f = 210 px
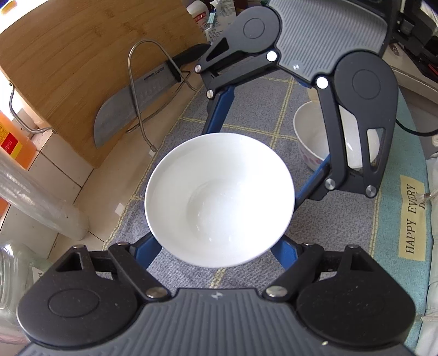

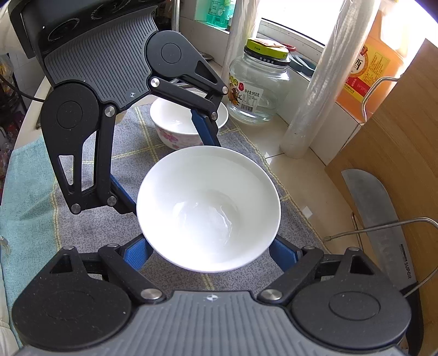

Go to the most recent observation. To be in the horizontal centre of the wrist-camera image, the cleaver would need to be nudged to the left.
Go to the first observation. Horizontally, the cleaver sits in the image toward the left.
